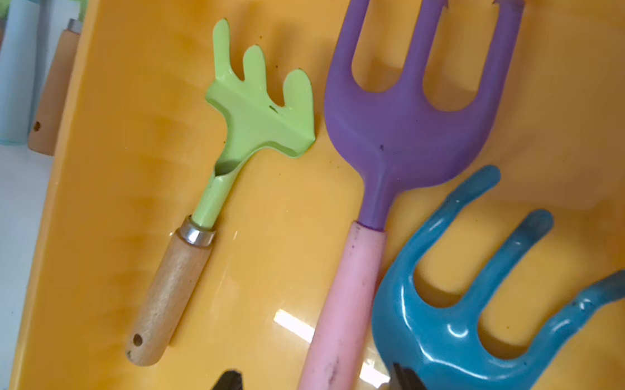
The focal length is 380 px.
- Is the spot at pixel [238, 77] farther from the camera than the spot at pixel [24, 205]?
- no
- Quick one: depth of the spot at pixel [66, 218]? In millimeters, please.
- 197 millimetres
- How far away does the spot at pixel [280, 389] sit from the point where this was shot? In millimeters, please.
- 214 millimetres
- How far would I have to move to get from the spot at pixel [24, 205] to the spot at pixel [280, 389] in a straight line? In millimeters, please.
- 250 millimetres
